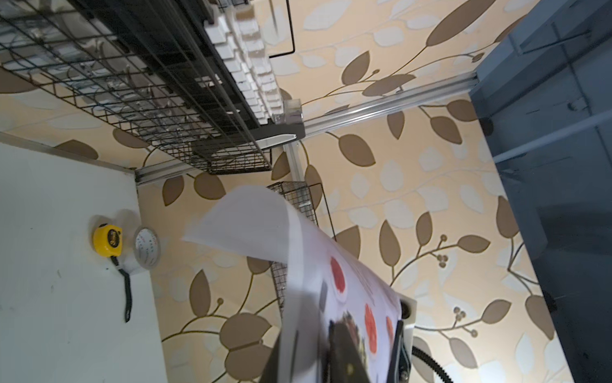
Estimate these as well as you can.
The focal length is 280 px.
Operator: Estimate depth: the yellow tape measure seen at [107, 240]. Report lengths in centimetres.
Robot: around 55.7 centimetres
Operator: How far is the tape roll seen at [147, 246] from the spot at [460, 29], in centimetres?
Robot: around 79.2 centimetres
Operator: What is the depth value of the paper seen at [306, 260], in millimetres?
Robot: around 93 millimetres
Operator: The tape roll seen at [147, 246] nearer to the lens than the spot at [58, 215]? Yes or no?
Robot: no
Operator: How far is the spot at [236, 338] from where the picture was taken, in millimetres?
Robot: around 731 millimetres
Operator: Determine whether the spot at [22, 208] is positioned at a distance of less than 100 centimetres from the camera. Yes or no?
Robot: yes
